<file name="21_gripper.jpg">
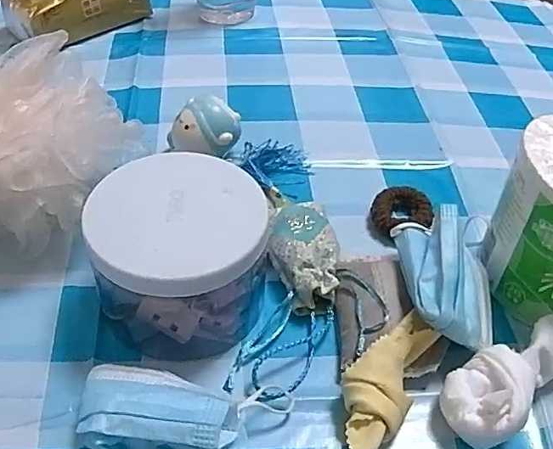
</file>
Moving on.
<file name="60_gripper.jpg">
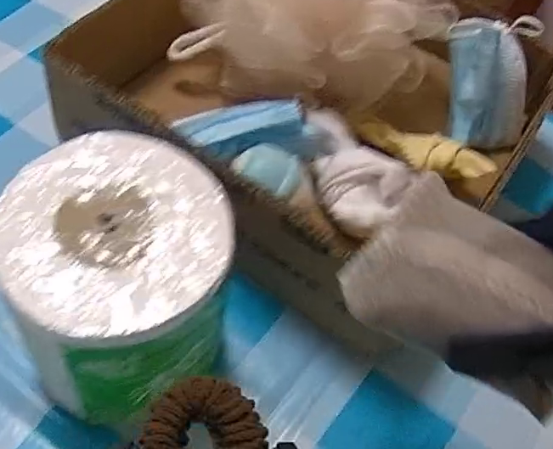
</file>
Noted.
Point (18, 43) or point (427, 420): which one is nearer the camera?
point (427, 420)
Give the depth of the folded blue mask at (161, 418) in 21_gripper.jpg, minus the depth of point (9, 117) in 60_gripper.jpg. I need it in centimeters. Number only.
-13.4
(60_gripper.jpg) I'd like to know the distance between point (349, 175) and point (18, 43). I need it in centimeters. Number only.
29.1
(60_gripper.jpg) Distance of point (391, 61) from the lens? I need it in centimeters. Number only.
37.0
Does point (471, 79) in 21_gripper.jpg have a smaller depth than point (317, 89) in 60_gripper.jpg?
No
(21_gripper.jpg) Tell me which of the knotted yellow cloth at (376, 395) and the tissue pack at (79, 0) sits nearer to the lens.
knotted yellow cloth
